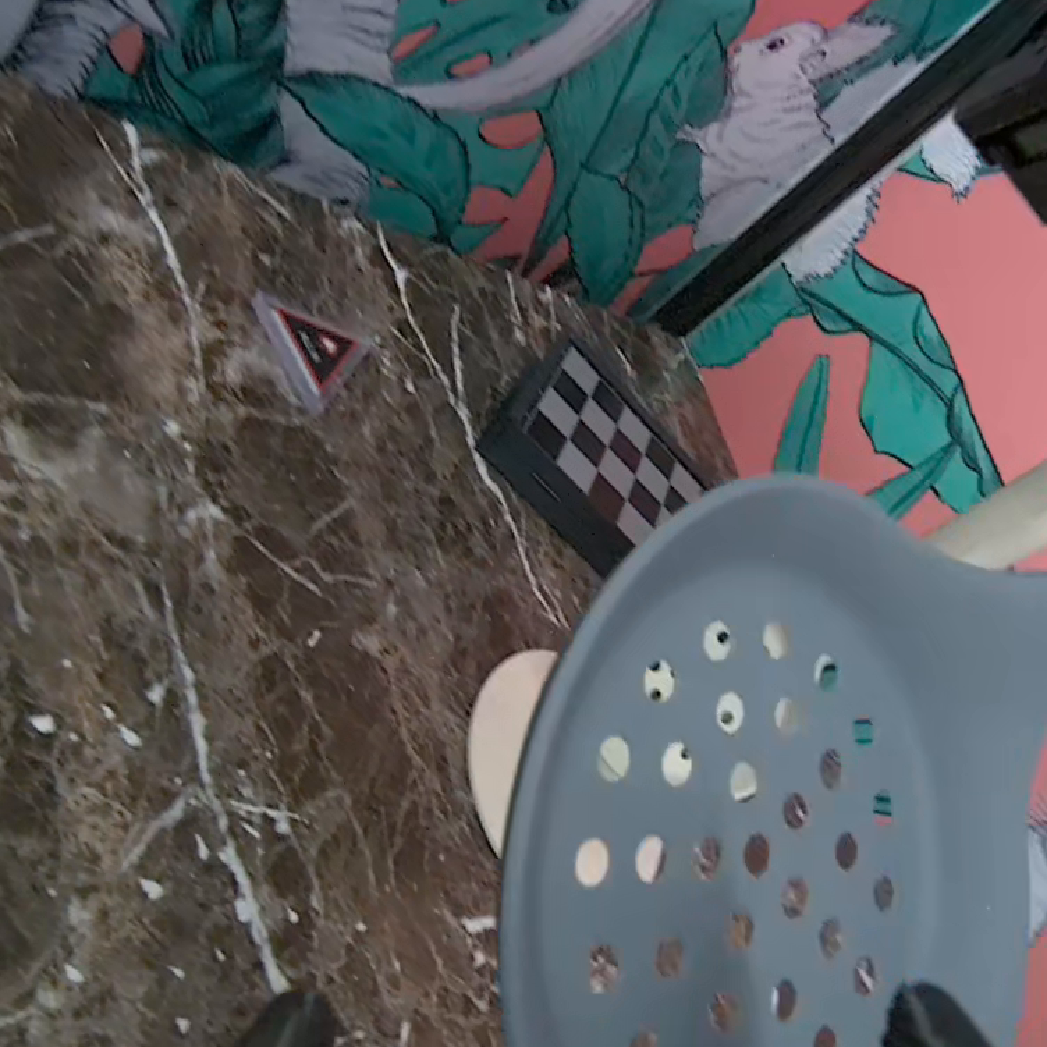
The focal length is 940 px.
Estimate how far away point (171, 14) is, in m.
0.522
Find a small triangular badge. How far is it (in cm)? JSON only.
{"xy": [320, 350], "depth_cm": 52.0}
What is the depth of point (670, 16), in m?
0.631
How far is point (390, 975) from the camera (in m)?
0.389
